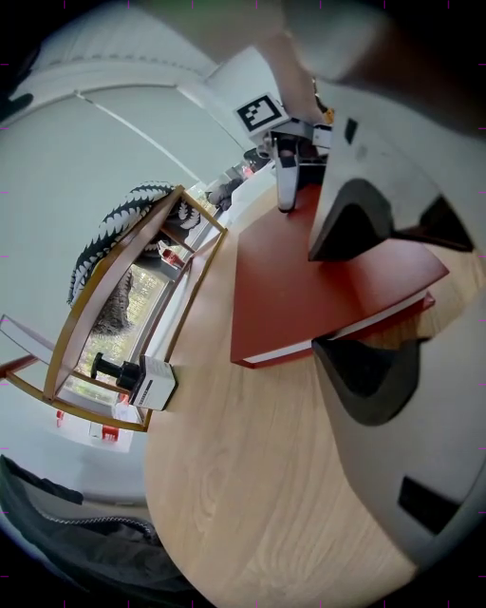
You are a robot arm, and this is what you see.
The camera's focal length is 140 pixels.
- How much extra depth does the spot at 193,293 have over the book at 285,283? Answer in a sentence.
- The spot at 193,293 sits deeper in the scene than the book at 285,283, by 0.239 meters.
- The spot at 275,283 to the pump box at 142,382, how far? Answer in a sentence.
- The distance from the spot at 275,283 to the pump box at 142,382 is 0.231 meters.
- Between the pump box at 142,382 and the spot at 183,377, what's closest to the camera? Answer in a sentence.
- Comparing the pump box at 142,382 and the spot at 183,377, the smaller distance from the camera belongs to the pump box at 142,382.
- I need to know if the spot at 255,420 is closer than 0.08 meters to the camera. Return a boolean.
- false
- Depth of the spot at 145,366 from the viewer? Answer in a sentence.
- The distance between the lens and the spot at 145,366 is 0.193 meters.
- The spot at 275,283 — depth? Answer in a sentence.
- The camera is separated from the spot at 275,283 by 0.134 meters.
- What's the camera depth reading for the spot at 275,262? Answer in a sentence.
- The camera is separated from the spot at 275,262 by 0.150 meters.
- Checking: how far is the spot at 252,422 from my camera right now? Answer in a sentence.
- The spot at 252,422 lies at roughly 0.107 meters from the camera.
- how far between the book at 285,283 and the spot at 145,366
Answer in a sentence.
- distance from the book at 285,283 to the spot at 145,366 is roughly 0.238 meters
